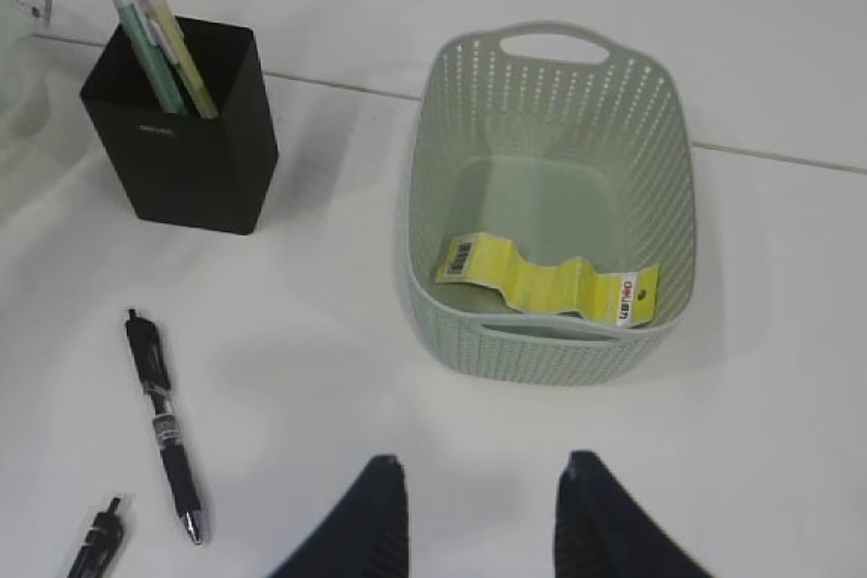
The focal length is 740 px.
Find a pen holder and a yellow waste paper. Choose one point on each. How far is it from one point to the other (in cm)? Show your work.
Pen holder: pixel (192, 171), depth ≈ 42.6 cm
Yellow waste paper: pixel (480, 258), depth ≈ 45.5 cm
Offset in the image plane ≈ 17.1 cm
Depth offset = 45.5 − 42.6 = 2.9 cm
Distance = √(offset in the image plane² + depth offset²) = √(17.1² + 2.9²) = 17.3 cm
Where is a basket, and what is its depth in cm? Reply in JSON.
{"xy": [554, 156], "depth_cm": 52.4}
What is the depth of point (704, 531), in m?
0.399
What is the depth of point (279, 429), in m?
0.411
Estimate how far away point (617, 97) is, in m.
0.485
